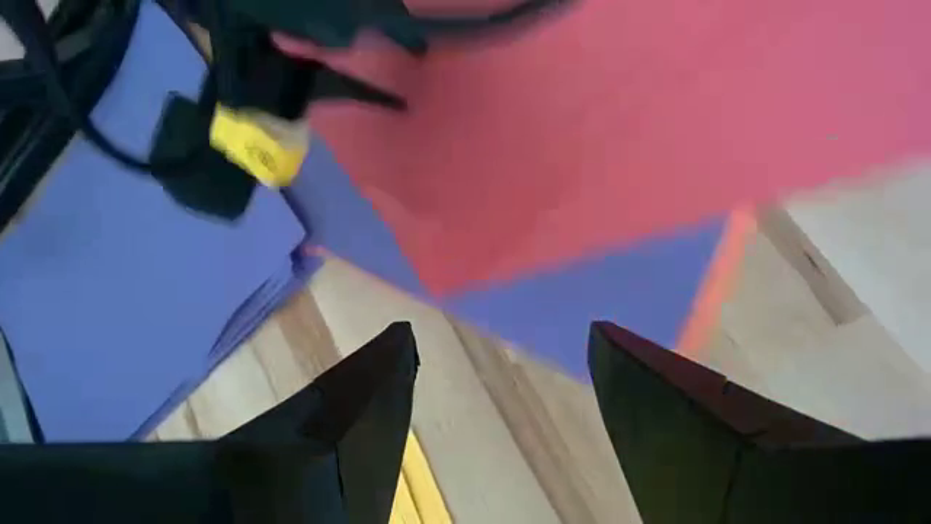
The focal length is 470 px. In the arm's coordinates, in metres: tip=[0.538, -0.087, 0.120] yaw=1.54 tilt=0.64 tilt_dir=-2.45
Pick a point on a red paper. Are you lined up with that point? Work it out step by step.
Red paper: pixel (597, 128)
Where the gripper would land, going straight down: (598, 329)
Gap right in the picture ~ 0.002 m
Gap up in the picture ~ 0.090 m
Picture right, in the arm's axes = (cos(yaw), sin(yaw)) = (cos(1.54), sin(1.54)) = (0.031, 1.000)
Picture up, in the arm's axes = (-sin(yaw), cos(yaw)) = (-1.000, 0.031)
Move = gap right * picture right + gap up * picture up = 0.002 * (0.031, 1.000) + 0.090 * (-1.000, 0.031) = (-0.090, 0.005) m
New position = tip + move = (0.538, -0.087) + (-0.090, 0.005) = (0.448, -0.082) m
Length of the move = sqrt((-0.090)**2 + 0.005**2) = 0.090 m
Lined up (within 0.02 m)? 0.090 >= 0.02, so no
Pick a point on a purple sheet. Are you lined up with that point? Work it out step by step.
Purple sheet: pixel (143, 284)
Where the gripper would land, going straight down: (598, 329)
Gap right in the picture ~ -0.320 m
Gap up in the picture ~ 0.026 m
Picture right, in the arm's axes = (cos(yaw), sin(yaw)) = (cos(1.54), sin(1.54)) = (0.031, 1.000)
Picture up, in the arm's axes = (-sin(yaw), cos(yaw)) = (-1.000, 0.031)
Move = gap right * picture right + gap up * picture up = -0.320 * (0.031, 1.000) + 0.026 * (-1.000, 0.031) = (-0.036, -0.319) m
New position = tip + move = (0.538, -0.087) + (-0.036, -0.319) = (0.502, -0.406) m
Length of the move = sqrt((-0.036)**2 + (-0.319)**2) = 0.321 m
Lined up (within 0.02 m)? 0.321 >= 0.02, so no
